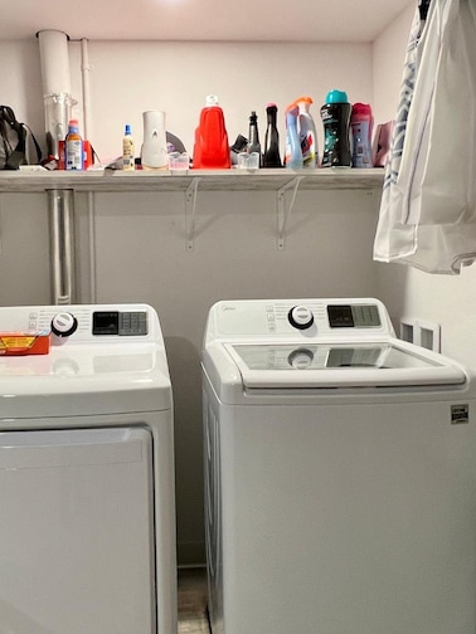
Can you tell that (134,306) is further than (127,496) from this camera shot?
Yes

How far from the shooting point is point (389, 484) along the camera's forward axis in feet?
5.16

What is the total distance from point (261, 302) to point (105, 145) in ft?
3.32

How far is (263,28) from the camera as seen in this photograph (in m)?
2.44

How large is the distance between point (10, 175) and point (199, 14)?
1.02 meters

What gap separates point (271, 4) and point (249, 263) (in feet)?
3.49

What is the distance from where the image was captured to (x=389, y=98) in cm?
251

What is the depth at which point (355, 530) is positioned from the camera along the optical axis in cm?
157

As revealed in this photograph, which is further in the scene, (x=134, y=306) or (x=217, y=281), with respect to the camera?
(x=217, y=281)

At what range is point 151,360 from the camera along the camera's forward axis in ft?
5.67

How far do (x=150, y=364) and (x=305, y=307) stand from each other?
2.64ft

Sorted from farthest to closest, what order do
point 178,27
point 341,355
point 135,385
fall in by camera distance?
1. point 178,27
2. point 341,355
3. point 135,385

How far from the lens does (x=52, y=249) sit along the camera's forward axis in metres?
2.42

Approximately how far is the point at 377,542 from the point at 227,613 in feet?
1.46

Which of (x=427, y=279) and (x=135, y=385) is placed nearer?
(x=135, y=385)

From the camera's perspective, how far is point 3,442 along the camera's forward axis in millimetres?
1341

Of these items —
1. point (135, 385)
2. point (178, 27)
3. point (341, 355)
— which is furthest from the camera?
point (178, 27)

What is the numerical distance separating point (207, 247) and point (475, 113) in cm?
142

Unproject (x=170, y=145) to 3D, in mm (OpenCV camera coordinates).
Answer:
(-272, -686, 2257)

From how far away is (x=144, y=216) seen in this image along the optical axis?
8.33ft

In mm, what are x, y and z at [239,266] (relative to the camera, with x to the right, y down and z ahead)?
(3, -235, 2634)

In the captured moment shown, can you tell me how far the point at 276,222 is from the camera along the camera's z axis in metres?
2.64

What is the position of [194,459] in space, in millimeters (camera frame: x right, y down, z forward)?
(-202, 641, 2608)
